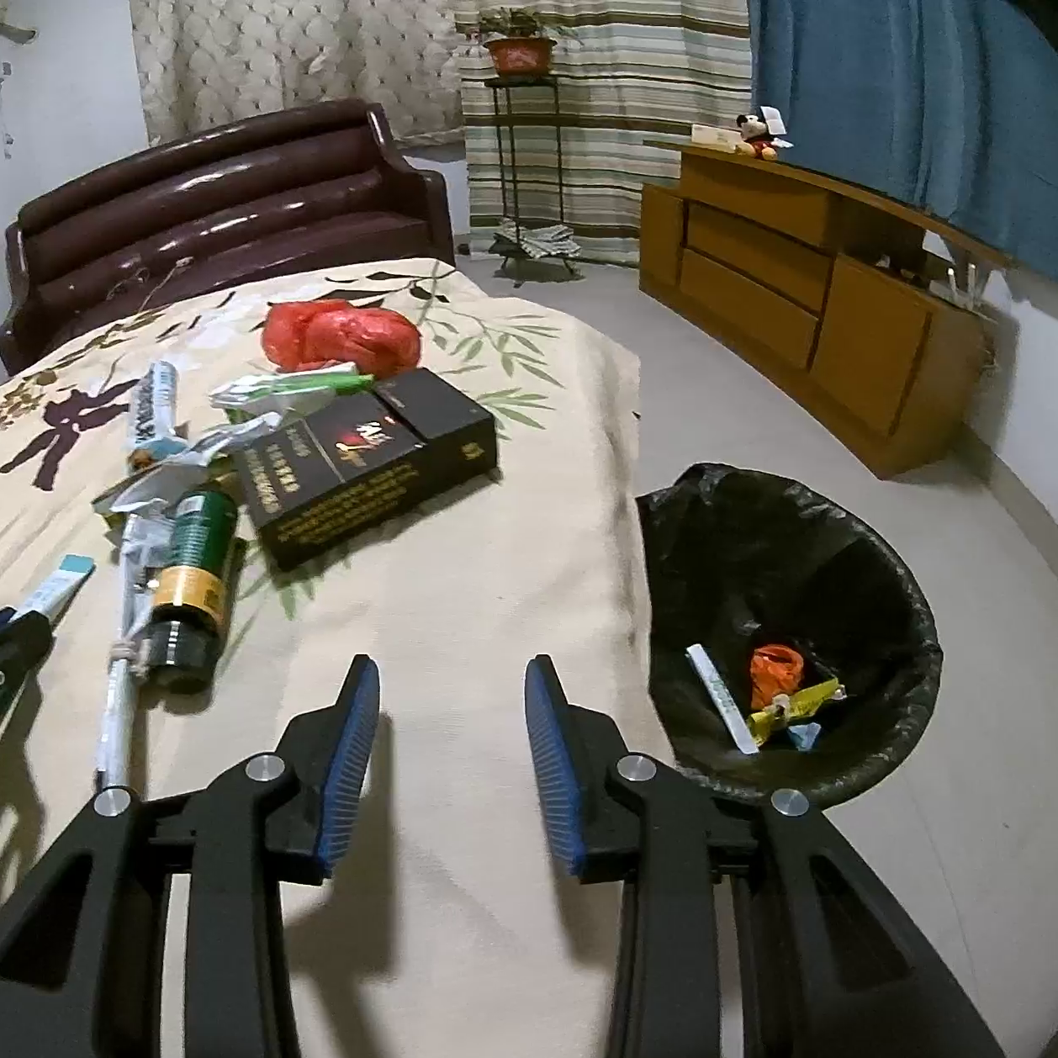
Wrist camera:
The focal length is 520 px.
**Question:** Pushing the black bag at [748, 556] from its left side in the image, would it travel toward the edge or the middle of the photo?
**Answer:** the edge

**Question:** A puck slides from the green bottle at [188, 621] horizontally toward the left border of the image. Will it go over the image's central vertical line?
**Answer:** no

